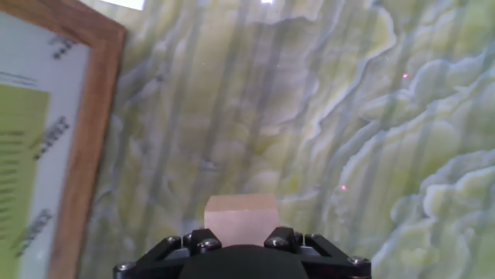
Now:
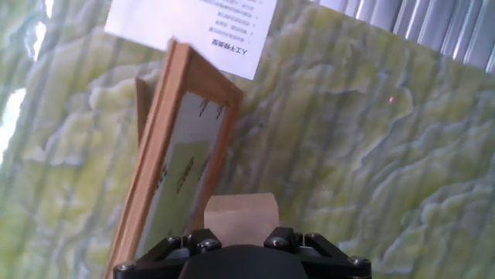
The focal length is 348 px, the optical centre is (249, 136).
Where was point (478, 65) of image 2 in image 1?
out of view
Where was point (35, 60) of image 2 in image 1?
out of view
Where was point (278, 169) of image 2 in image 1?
[192, 143]
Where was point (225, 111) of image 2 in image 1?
[88, 54]
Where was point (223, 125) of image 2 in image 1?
[91, 78]
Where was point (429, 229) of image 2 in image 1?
[438, 224]
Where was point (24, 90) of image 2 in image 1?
out of view
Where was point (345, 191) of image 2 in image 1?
[297, 171]
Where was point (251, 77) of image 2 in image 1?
[139, 6]
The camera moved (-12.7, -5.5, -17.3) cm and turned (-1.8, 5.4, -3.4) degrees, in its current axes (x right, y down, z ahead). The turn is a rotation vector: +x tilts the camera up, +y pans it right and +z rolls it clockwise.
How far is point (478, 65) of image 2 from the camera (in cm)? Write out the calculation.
Match in image 1: out of view, so can't triangulate
Depth ≈ 52.1 cm
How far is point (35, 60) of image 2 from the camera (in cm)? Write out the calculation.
Match in image 1: out of view, so can't triangulate
Depth ≈ 45.8 cm
